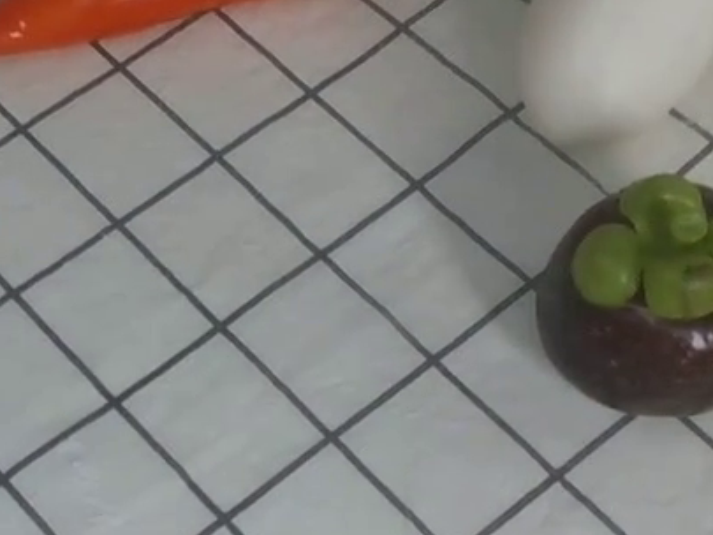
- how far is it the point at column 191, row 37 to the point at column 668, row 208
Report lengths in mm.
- 179 mm
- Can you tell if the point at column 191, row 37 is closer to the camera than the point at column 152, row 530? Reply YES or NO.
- NO
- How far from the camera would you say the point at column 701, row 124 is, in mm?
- 524 mm
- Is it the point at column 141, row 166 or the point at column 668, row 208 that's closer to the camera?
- The point at column 668, row 208
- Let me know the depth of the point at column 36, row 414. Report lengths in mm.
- 445 mm
